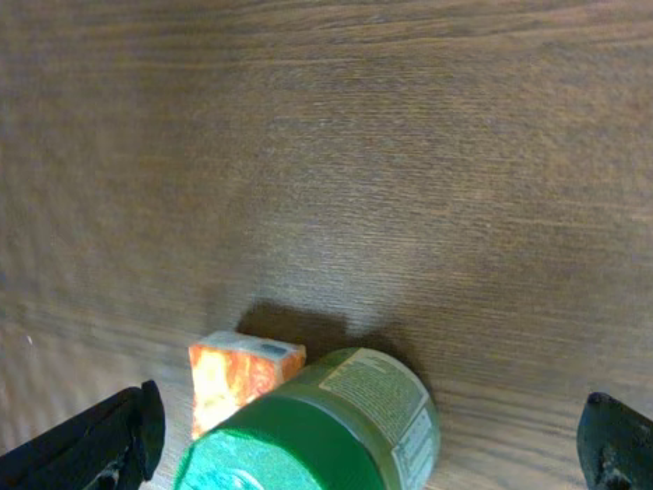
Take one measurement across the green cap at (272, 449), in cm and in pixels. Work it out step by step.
Actual span ≈ 5.4 cm
Edge pixels: (189, 449), (365, 449)
Span in pixels = 365 − 189 = 176 px
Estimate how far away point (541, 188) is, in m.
0.167
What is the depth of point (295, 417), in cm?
13.4
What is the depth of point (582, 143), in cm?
16.0
